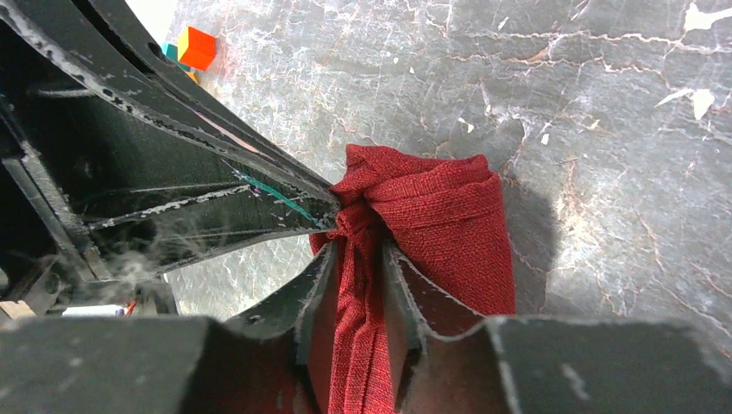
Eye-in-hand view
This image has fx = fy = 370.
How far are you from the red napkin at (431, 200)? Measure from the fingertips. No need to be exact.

0.04 meters.

